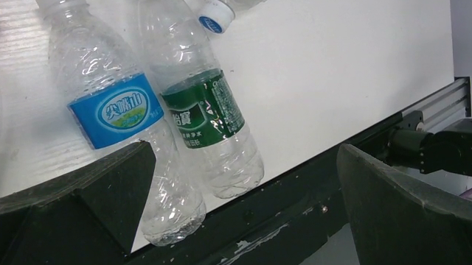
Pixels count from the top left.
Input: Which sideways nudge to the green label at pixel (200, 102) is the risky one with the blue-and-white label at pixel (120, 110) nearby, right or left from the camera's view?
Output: Left.
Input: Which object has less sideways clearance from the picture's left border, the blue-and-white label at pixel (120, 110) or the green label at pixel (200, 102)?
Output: The blue-and-white label.
